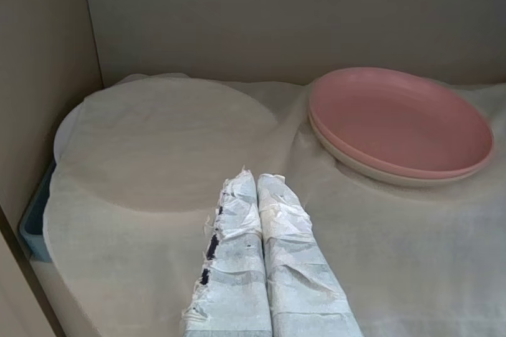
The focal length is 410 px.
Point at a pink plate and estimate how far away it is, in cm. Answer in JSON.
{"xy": [397, 122], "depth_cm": 48.4}
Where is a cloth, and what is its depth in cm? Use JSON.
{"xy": [474, 262], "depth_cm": 37.8}
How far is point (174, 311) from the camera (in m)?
0.384
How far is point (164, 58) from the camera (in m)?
0.627
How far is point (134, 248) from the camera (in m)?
0.362
